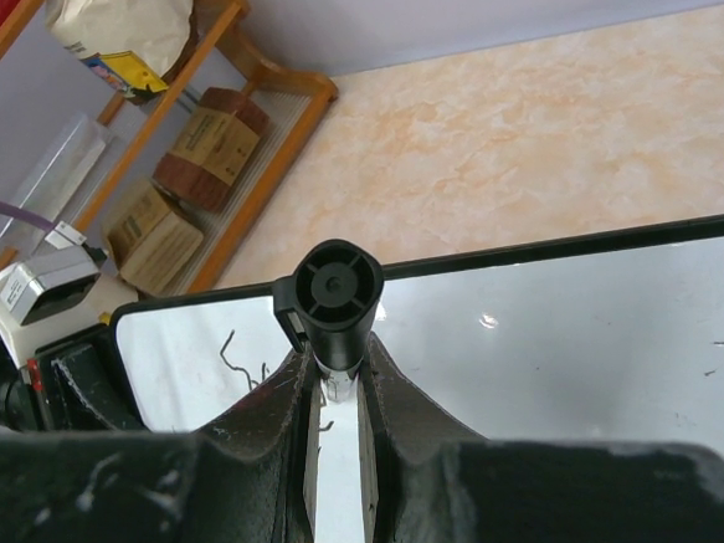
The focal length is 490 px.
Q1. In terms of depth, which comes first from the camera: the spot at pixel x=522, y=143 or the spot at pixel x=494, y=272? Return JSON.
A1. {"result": "spot at pixel x=494, y=272"}

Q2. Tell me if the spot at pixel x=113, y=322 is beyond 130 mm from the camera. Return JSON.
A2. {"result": true}

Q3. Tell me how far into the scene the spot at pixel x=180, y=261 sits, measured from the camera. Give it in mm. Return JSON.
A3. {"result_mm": 604}

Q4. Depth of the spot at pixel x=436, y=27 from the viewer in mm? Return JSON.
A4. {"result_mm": 553}

